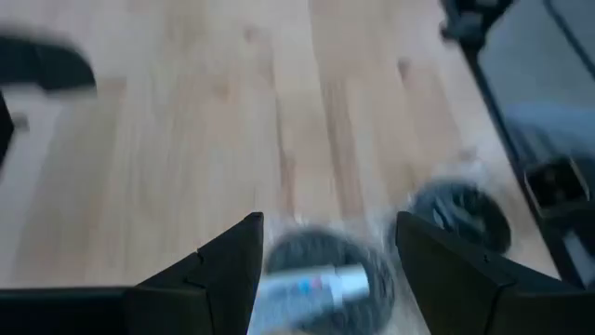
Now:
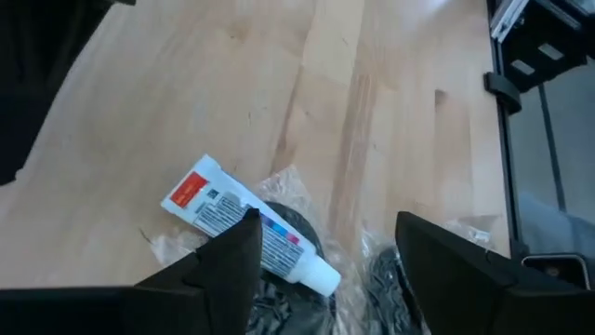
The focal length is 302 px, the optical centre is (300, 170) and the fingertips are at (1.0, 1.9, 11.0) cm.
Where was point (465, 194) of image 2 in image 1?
[451, 137]
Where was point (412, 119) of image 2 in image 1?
[384, 97]
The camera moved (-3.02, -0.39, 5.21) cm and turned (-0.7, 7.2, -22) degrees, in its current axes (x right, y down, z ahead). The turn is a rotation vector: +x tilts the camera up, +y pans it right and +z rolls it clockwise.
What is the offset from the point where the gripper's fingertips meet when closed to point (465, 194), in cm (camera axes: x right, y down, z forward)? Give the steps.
Match in image 1: (451, 137)
Lens distortion: small
With the camera's turn undone = (451, 137) rotated by (0.7, -7.2, 22) degrees = (409, 184)
Parallax in x = 409 - 465 = -56 px
Pixels from centre = 409 - 300 = 109 px
Depth = (focal length * move right - pixels from centre * move ahead) / parallax = (302 * (-3.02) - 109 * 5.21) / (-56) = (-912.04 - 567.89) / (-56) = -1479.93 / (-56) = 26.4 cm
Right of the camera ~ 14.6 cm
Down from the camera ~ 2.2 cm
From the fingertips = (right, down, depth) - fingertips = (14.6, 2.2, 26.4) - (1.0, 1.9, 11.0) = (13.6, 0.3, 15.4) cm
Is that point where the fingertips would close? no
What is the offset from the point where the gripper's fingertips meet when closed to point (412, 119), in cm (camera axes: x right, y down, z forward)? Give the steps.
Match in image 1: (384, 97)
Lens distortion: small
With the camera's turn undone = (384, 97) rotated by (0.7, -7.2, 22) degrees = (366, 124)
Parallax in x = 366 - 412 = -46 px
Pixels from centre = 366 - 300 = 66 px
Depth = (focal length * move right - pixels from centre * move ahead) / parallax = (302 * (-3.02) - 66 * 5.21) / (-46) = (-912.04 - 343.86) / (-46) = -1255.9 / (-46) = 27.3 cm
Right of the camera = (x - centre x) * depth / focal length = (412 - 300) * 27.3 / 302 = 10.1 cm
Down from the camera = (y - centre y) * depth / focal length = (119 - 170) * 27.3 / 302 = -4.6 cm
From the fingertips = (right, down, depth) - fingertips = (10.1, -4.6, 27.3) - (1.0, 1.9, 11.0) = (9.1, -6.5, 16.3) cm
Is that point where the fingertips would close? no
